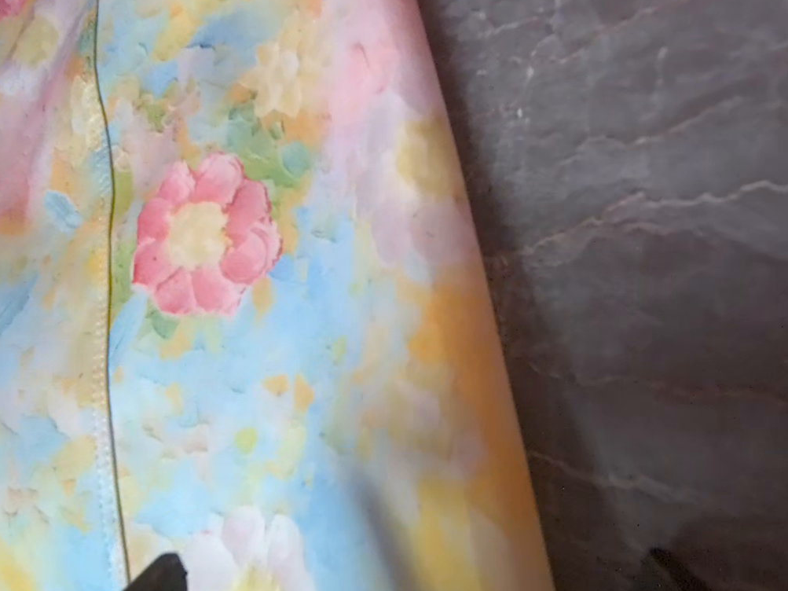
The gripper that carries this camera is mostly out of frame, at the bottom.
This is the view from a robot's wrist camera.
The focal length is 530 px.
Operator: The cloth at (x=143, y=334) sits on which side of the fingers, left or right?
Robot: left
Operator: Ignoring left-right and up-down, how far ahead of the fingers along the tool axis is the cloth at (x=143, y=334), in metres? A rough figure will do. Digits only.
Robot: 0.06
